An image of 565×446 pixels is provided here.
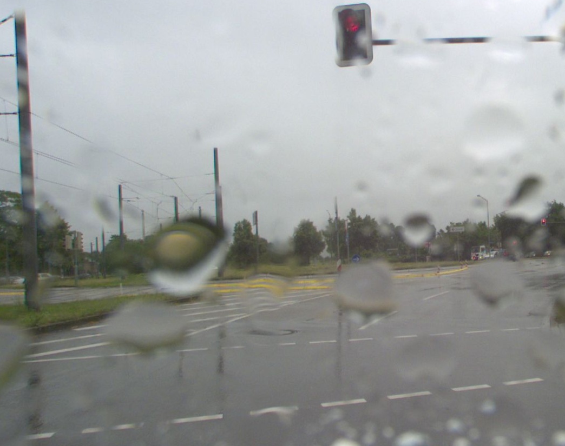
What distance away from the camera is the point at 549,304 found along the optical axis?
12.9 metres

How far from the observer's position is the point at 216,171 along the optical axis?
37.4 m

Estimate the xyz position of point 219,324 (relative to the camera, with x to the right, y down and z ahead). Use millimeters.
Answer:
(-1195, 2208, 12073)

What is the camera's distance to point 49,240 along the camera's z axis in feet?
272

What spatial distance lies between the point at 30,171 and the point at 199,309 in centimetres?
601

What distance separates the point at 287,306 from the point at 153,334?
16.3ft

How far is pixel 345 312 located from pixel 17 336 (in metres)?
12.1

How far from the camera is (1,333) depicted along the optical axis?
1126 cm

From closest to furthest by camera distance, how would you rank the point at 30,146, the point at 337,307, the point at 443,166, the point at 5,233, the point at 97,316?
the point at 97,316 → the point at 30,146 → the point at 337,307 → the point at 443,166 → the point at 5,233

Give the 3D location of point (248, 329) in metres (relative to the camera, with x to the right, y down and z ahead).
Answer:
(-0.54, 2.08, 10.69)

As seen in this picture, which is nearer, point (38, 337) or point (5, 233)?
point (38, 337)

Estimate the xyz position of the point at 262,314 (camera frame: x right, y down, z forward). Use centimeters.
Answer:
(-35, 229, 1360)

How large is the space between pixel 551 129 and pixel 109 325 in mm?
10328

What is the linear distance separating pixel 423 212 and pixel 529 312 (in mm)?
33694

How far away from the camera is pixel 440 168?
43.7 meters

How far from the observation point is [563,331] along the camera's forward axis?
8628mm

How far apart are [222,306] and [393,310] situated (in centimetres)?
547

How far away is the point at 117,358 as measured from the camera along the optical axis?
28.4 feet

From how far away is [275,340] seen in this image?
30.8 ft

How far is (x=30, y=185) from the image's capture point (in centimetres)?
1690

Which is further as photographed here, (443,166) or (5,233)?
(5,233)

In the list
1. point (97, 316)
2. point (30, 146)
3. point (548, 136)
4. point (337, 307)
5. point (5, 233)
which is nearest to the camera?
point (548, 136)

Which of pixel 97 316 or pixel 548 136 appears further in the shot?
pixel 97 316
